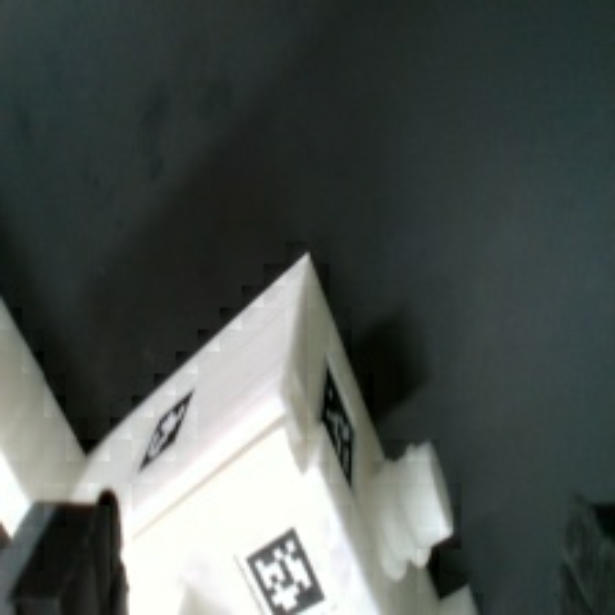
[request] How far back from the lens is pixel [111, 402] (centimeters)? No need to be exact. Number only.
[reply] 21
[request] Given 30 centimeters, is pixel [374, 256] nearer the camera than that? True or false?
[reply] True.
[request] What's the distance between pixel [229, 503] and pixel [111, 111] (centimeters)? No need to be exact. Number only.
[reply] 10
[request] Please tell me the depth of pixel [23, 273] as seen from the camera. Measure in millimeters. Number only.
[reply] 198
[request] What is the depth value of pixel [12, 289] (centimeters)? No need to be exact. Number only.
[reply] 20
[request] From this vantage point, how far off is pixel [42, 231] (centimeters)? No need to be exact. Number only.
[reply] 19
